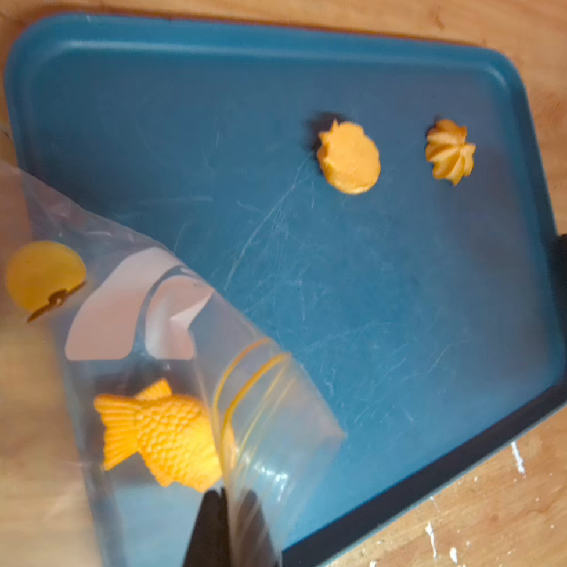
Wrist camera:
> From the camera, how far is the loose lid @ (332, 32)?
No loose lid in view, so I can't say.
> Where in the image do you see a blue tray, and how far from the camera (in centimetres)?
(395, 314), 25.1 cm
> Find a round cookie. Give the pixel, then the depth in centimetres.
(349, 157), 22.6 cm
